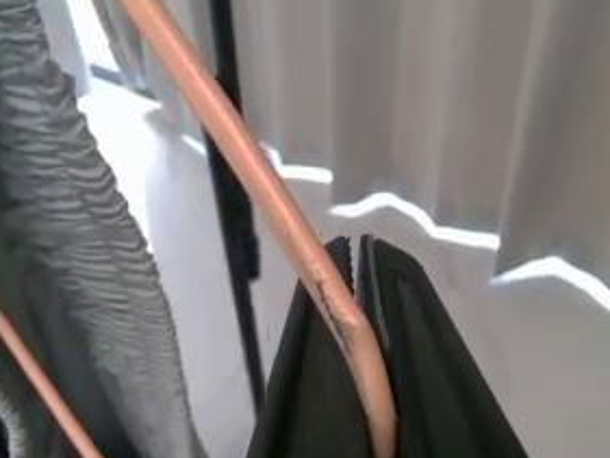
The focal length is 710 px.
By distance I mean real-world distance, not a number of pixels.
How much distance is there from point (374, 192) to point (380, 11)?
1.431ft

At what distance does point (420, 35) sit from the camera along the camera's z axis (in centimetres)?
134.7

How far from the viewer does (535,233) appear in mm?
1439

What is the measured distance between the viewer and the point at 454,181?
59.04 inches

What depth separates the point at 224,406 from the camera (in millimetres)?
1287

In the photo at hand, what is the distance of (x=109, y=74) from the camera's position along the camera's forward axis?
2.052 metres

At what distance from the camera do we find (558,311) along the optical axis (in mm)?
1417

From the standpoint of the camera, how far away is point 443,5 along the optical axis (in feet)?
4.188

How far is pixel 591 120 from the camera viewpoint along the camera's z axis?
4.078 feet

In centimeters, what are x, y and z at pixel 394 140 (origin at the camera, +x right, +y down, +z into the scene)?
(19.4, -19.4, 156.5)

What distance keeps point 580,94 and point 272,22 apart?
67.3 centimetres

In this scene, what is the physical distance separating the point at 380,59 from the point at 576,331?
665 mm

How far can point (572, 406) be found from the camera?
4.130ft

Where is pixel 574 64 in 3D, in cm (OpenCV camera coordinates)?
(44.6, -27.3, 118.9)

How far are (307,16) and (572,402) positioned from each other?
36.16 inches

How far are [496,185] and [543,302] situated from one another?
0.259m

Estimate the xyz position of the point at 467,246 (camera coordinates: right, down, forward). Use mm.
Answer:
(357, 39, 1554)

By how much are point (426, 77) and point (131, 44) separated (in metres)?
0.837
